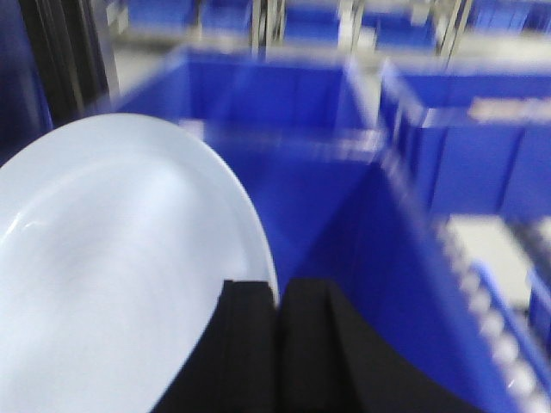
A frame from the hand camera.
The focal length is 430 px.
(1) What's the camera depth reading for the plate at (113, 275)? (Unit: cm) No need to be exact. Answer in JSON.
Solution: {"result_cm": 18}
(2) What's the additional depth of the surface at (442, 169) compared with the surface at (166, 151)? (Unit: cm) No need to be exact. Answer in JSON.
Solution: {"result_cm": 44}
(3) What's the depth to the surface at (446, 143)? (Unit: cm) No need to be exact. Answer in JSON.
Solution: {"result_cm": 60}
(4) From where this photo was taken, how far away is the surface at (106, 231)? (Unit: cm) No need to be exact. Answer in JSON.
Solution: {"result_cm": 19}
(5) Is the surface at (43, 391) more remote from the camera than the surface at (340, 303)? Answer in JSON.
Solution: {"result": true}
